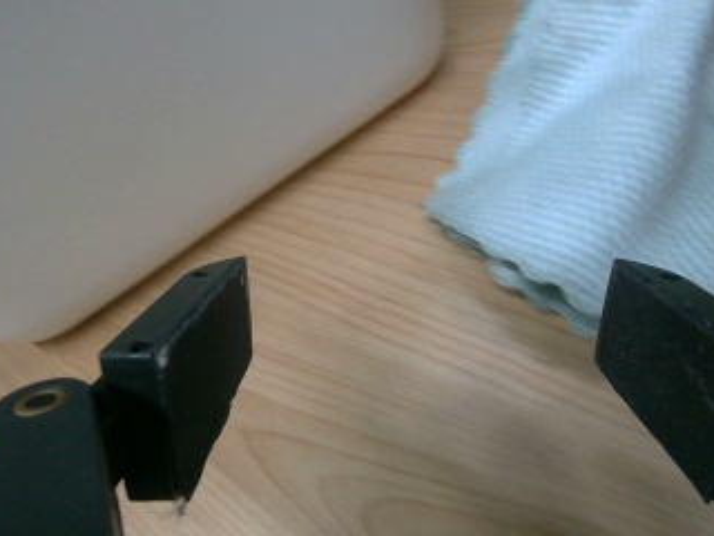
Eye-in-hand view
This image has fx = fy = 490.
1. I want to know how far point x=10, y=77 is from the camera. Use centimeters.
~13.9 cm
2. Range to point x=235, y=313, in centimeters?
~9.5 cm
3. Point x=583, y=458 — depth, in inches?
~4.6 in
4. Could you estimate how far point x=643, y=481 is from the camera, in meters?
~0.110 m
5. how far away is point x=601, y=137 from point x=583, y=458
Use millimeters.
~86 mm
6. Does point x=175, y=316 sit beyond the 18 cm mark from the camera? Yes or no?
No
